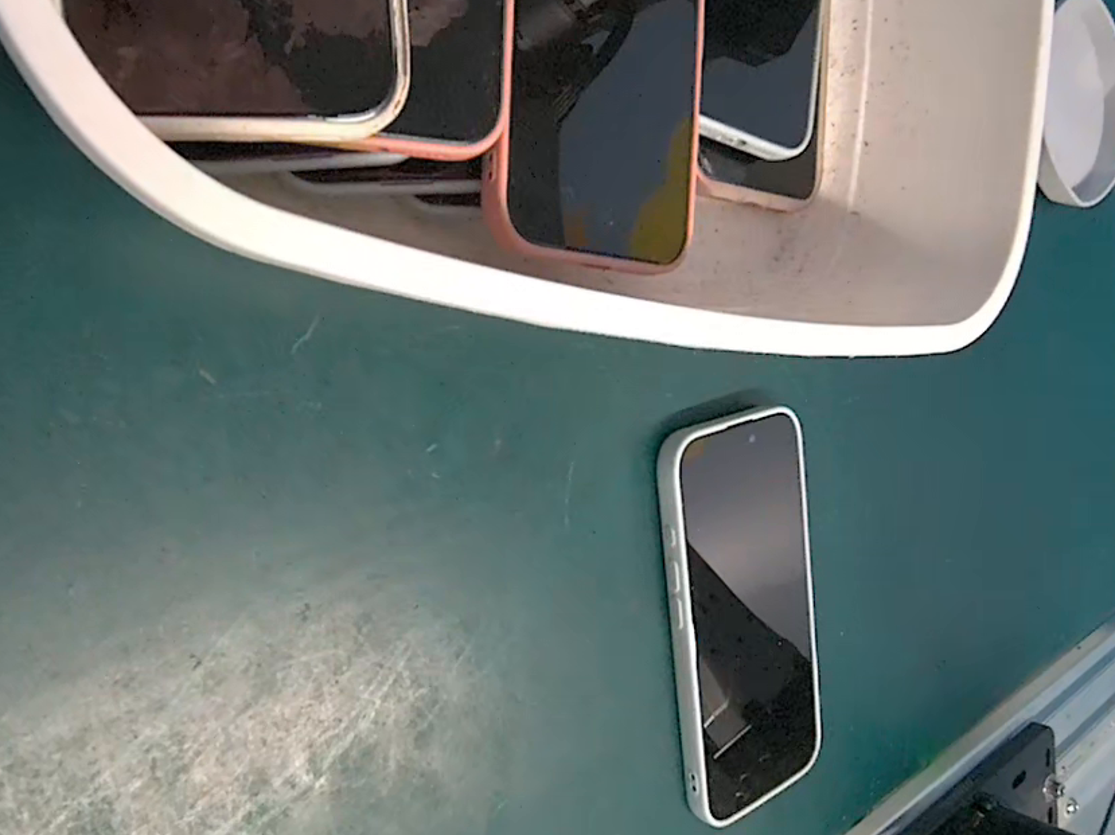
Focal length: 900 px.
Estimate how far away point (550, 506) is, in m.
0.305
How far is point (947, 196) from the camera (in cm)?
35.1
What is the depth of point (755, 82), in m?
0.321
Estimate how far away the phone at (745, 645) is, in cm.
34.6
